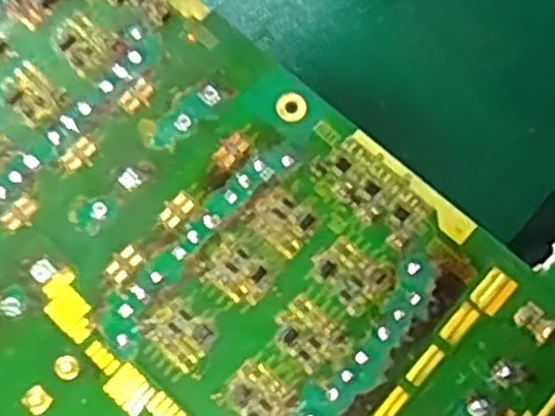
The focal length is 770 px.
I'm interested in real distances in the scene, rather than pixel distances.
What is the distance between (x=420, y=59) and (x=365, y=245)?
0.111 m

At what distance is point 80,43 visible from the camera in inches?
7.82

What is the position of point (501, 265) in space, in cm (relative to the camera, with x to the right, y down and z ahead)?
(5.3, 1.3, 18.7)

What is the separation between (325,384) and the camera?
18.2cm

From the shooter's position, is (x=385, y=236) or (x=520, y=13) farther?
(x=520, y=13)

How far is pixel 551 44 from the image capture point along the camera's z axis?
0.279m

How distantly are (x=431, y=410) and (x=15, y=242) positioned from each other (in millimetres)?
107

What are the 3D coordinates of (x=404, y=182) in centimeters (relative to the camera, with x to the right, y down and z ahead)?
(3.1, -0.7, 19.1)

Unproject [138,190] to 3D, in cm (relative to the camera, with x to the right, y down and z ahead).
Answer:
(-3.5, -0.4, 19.1)

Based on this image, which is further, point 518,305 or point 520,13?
point 520,13

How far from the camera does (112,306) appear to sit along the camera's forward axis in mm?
185

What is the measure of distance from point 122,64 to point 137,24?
0.039 ft

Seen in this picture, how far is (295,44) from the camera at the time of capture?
0.899 ft

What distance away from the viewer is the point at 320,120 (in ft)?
0.640

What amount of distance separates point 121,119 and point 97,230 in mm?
29

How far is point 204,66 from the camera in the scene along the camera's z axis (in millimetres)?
198

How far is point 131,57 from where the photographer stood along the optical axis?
19.8cm

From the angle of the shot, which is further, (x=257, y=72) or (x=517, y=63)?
(x=517, y=63)

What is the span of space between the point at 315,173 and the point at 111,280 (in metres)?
0.056

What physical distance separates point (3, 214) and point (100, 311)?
0.035 m

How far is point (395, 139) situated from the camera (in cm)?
27.1
